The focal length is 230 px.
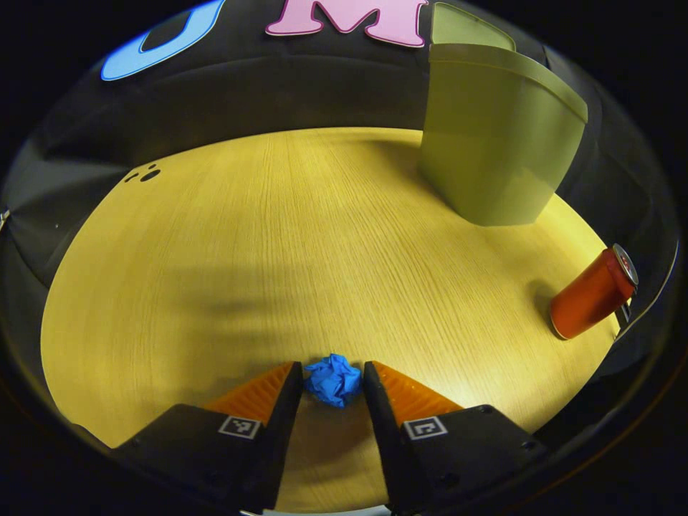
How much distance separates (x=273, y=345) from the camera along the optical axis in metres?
0.152

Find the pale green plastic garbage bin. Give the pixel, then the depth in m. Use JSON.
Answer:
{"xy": [494, 142], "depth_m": 0.187}

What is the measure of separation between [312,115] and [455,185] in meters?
0.403

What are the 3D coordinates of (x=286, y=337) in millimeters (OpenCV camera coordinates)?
(-43, 67, 158)

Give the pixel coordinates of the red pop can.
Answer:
[592, 294]

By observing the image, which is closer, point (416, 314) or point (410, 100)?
point (416, 314)

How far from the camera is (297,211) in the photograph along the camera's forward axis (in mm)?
263

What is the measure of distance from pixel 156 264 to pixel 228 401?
0.204m

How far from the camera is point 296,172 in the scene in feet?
1.101

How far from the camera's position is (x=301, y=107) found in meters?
0.427

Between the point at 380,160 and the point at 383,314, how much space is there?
0.335m

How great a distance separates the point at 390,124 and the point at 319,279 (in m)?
0.572

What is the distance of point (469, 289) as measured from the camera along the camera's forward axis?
0.199 meters

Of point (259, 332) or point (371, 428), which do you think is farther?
point (259, 332)

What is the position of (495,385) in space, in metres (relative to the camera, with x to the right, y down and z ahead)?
(0.130, 0.119, 0.133)

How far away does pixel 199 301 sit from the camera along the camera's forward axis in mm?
170

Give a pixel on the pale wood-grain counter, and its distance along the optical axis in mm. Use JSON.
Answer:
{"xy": [273, 243], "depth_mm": 224}

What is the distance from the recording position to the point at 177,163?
15.11 inches

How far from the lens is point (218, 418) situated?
5.8cm

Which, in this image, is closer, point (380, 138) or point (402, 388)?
point (402, 388)
